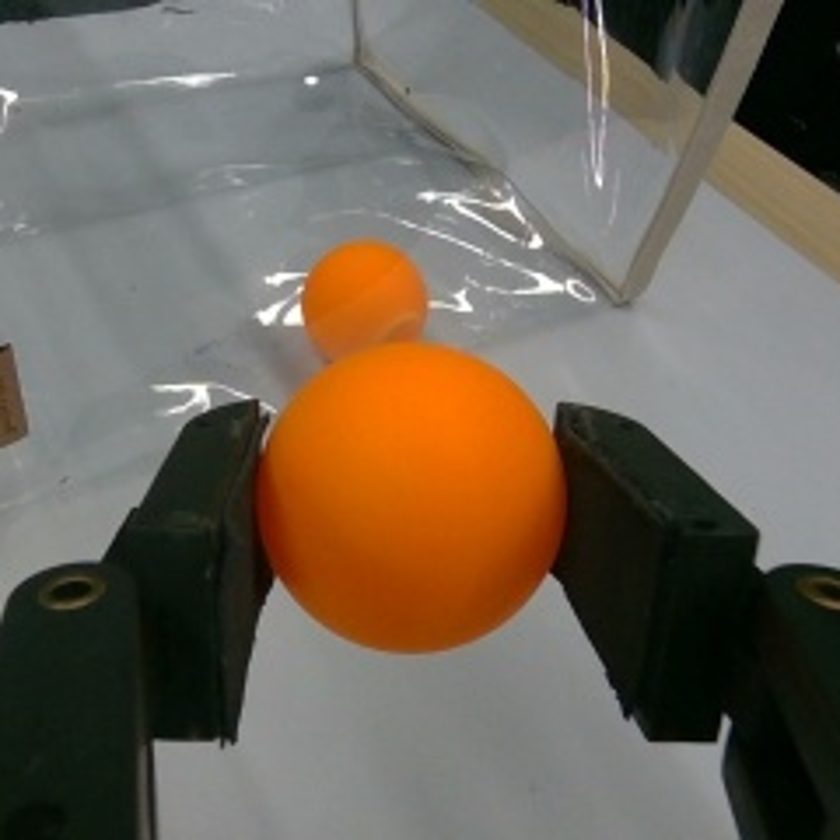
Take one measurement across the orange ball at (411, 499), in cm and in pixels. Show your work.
Physical size ≈ 3.2 cm
Endpoints: (411, 344), (411, 649)
Size in the image = 649 - 344 = 305 px
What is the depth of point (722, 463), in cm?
24.6
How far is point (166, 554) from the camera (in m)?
0.066
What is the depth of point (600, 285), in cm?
29.4
